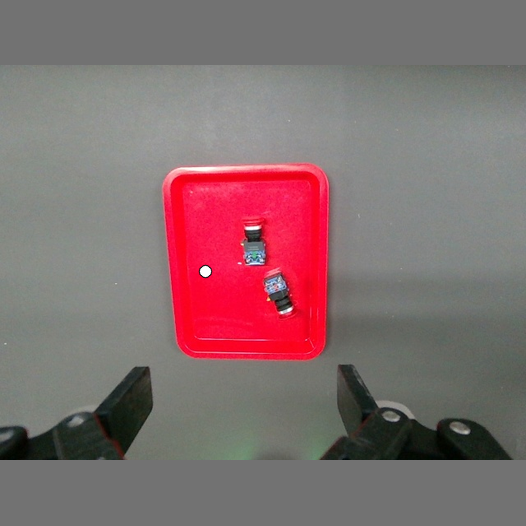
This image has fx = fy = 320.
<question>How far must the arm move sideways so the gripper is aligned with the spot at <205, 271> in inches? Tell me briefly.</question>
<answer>It comes to 3.8 inches left.</answer>
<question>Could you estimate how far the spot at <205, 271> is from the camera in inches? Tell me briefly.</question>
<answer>I'd estimate 22.3 inches.</answer>
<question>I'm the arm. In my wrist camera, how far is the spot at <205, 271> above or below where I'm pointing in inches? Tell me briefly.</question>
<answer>The spot at <205, 271> is 0.6 inches up.</answer>
